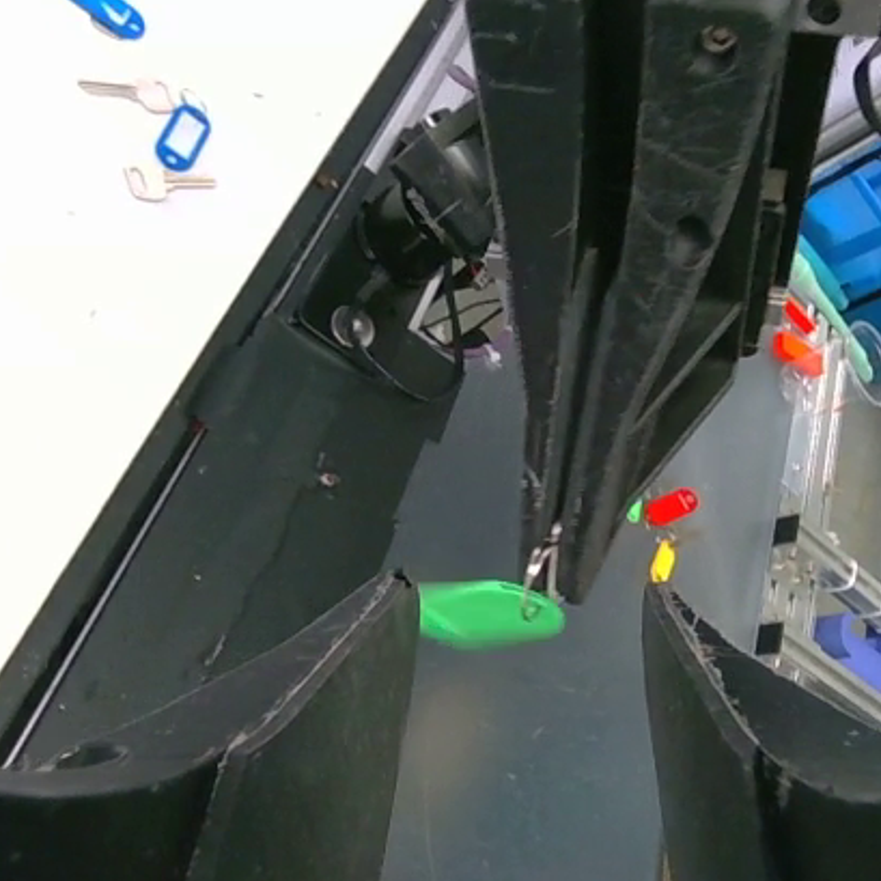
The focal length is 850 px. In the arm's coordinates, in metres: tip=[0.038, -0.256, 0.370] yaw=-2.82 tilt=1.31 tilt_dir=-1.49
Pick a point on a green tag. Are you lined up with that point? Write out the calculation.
Green tag: at (483, 614)
Spot straight below the gripper: (53, 708)
Offset right in the picture: about 0.016 m
Offset up in the picture: about 0.003 m
Picture right, in the arm's axes = (cos(yaw), sin(yaw)) = (cos(-2.82), sin(-2.82)) = (-0.949, -0.316)
Picture up, in the arm's axes = (-sin(yaw), cos(yaw)) = (0.316, -0.949)
Move = offset right * picture right + offset up * picture up = 0.016 * (-0.949, -0.316) + 0.003 * (0.316, -0.949) = (-0.014, -0.008) m
New position = tip + move = (0.038, -0.256) + (-0.014, -0.008) = (0.024, -0.264) m
Length of the move = sqrt((-0.014)^2 + (-0.008)^2) = 0.016 m
Lined up (within 0.02 m)? 0.016 < 0.02, so yes
